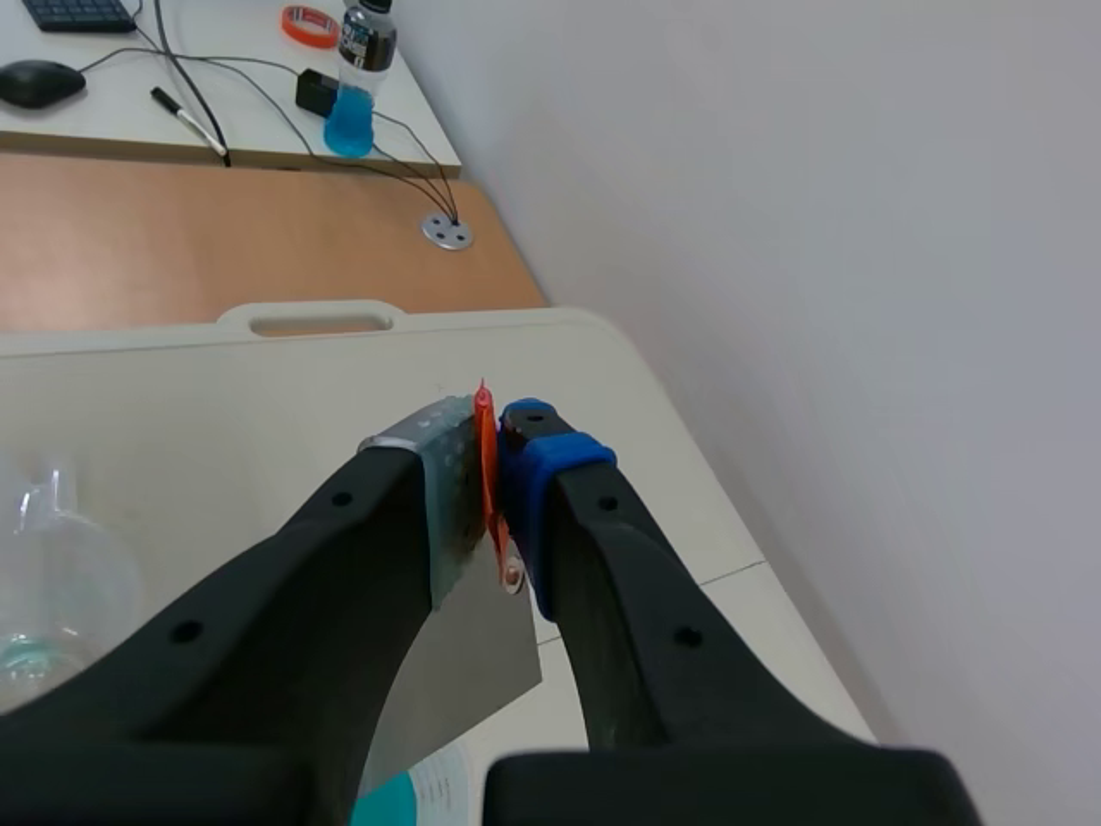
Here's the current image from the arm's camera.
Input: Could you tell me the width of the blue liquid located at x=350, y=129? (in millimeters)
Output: 57 mm
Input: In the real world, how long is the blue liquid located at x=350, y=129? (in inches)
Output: 3.6 in
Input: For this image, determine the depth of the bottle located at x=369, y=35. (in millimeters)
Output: 827 mm
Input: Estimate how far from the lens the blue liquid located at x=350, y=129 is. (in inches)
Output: 36.9 in
